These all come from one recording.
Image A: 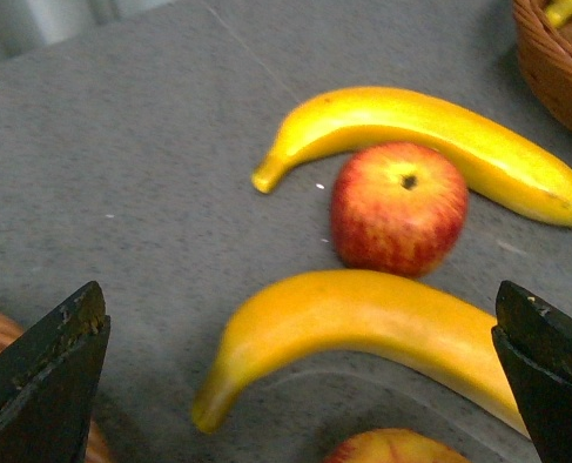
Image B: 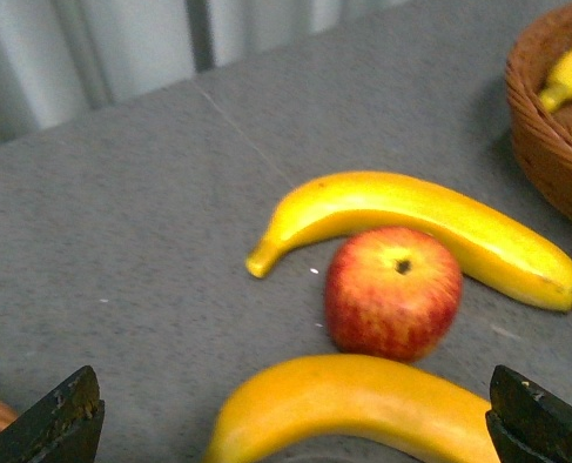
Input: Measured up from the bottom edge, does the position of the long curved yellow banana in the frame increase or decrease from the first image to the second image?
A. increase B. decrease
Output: B. decrease
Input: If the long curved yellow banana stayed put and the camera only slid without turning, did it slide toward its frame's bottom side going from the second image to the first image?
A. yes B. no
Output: A. yes
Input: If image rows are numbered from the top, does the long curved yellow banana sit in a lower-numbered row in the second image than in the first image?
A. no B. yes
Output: A. no
